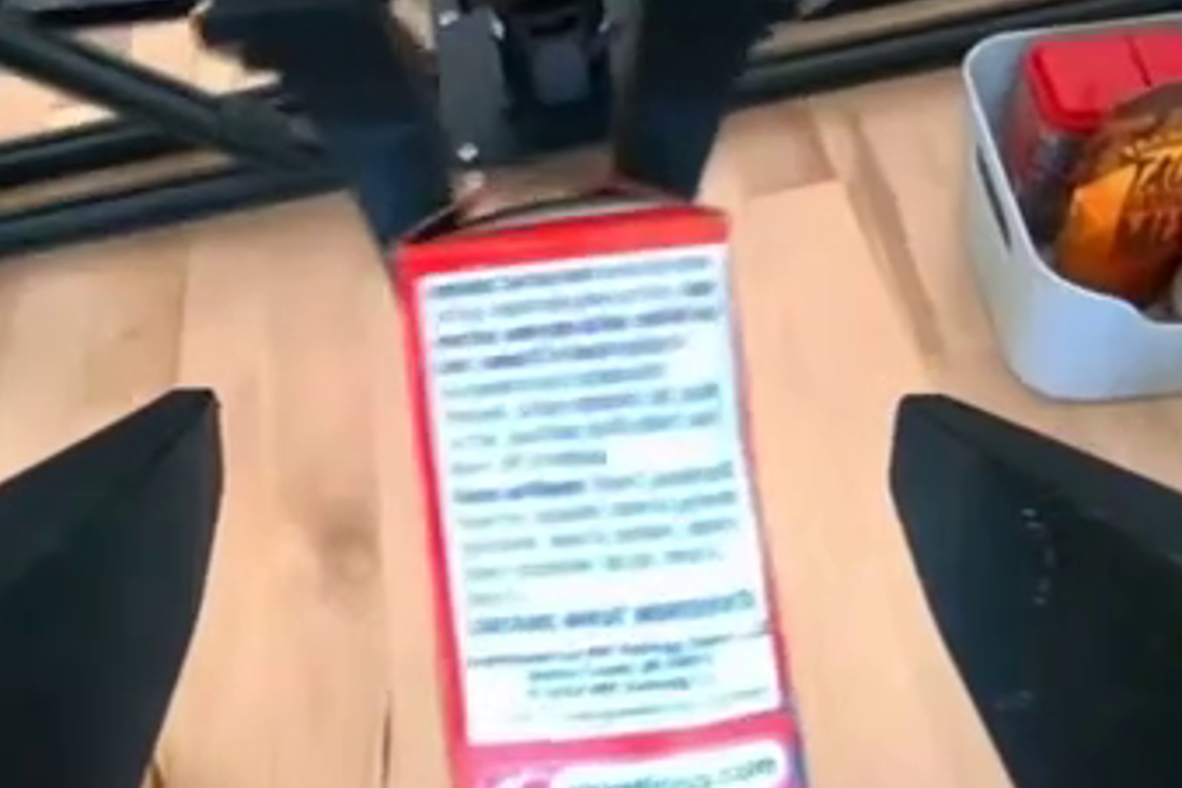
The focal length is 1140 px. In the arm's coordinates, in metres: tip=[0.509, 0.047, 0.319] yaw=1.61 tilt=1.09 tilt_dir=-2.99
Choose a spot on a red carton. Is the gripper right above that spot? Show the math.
Red carton: at (618, 699)
Going straight down, the gripper lands at: (599, 550)
Offset right in the image ≈ 0.000 m
Offset up in the image ≈ -0.013 m
Image right, in the arm's axes = (cos(yaw), sin(yaw)) = (cos(1.61), sin(1.61)) = (-0.039, 0.999)
Image up, in the arm's axes = (-sin(yaw), cos(yaw)) = (-0.999, -0.039)
Move = offset right * image right + offset up * image up = 0.000 * (-0.039, 0.999) + (-0.013) * (-0.999, -0.039) = (0.013, 0.001) m
Goal = tip + move = (0.509, 0.047) + (0.013, 0.001) = (0.522, 0.048) m
Distance to move = sqrt(0.013^2 + 0.001^2) = 0.013 m
Lined up (within 0.02 m)? 0.013 < 0.02, so yes
